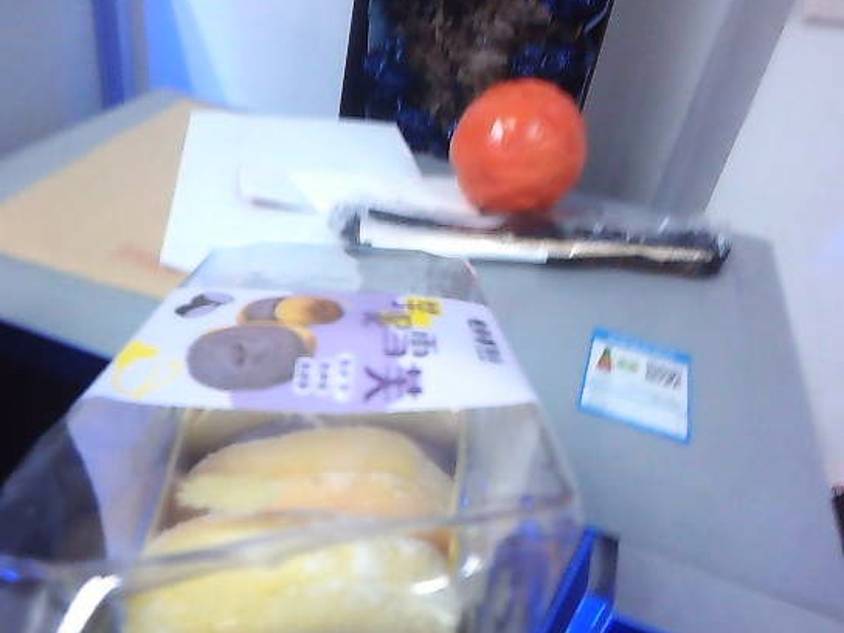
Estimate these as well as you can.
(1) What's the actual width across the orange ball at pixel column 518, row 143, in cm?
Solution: 7.6 centimeters
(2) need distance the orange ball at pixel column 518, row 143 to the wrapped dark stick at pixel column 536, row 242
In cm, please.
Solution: 5.5 centimeters
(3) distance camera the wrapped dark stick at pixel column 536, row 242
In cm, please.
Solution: 38.4 centimeters
